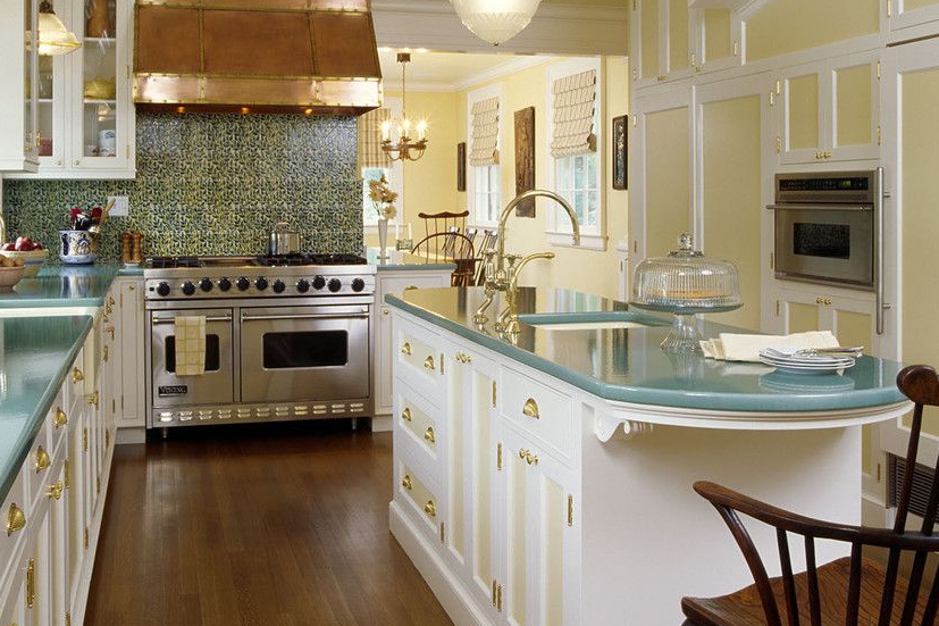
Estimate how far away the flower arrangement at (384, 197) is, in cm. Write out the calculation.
Endpoints: (373, 179), (394, 218)
Physical size ≈ 30.6 cm
Size in pixels = √((394 − 373)² + (218 − 179)²) = 44 px
Focal length ≈ 1060 px
Distance from the camera = focal length × physical size / size in pixels = 1060 × 30.6 / 44 = 737.2 cm
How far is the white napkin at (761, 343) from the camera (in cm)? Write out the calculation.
Endpoints: (701, 349), (839, 345)
Physical size ≈ 31.2 cm
Size in pixels = √((839 − 701)² + (349 − 345)²) = 138 px
Distance from the camera = focal length × physical size / size in pixels = 1060 × 31.2 / 138 = 239.7 cm
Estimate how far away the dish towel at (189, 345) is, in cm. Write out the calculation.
Endpoints: (189, 315), (189, 376)
Physical size ≈ 32.7 cm
Size in pixels = 376 − 315 = 61 px
Distance from the camera = focal length × physical size / size in pixels = 1060 × 32.7 / 61 = 568.2 cm
